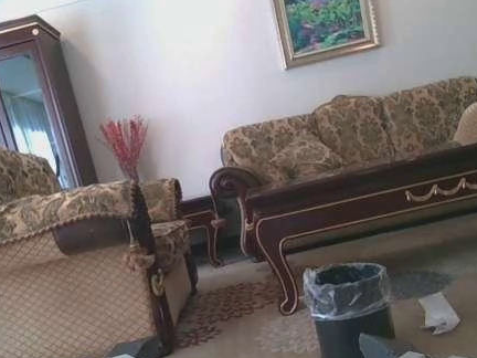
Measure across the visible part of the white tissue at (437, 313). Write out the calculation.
True span: about 11.4 cm
Edges: (431, 295), (444, 332)
Apparent span = sqrt((444 - 431)^2 + (332 - 295)^2) = 39 px
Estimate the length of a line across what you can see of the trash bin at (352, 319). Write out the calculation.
True span: about 19.8 cm
Edges: (314, 324), (390, 316)
Apparent span = sqrt((390 - 314)^2 + (324 - 316)^2) = 76 px
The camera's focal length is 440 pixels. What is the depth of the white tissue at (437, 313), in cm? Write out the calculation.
Distance = focal length * true span / apparent span = 440 * 11.4 / 39 = 128.6 cm
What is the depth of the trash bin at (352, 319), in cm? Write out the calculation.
Distance = focal length * true span / apparent span = 440 * 19.8 / 76 = 114.6 cm
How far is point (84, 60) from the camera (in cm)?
356.4
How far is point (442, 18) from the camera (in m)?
3.47
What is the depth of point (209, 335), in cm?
174.0
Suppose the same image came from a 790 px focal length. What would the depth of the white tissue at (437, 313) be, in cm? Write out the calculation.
Distance = focal length * true span / apparent span = 790 * 11.4 / 39 = 230.9 cm
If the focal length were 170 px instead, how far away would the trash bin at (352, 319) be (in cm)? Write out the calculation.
Distance = focal length * true span / apparent span = 170 * 19.8 / 76 = 44.3 cm
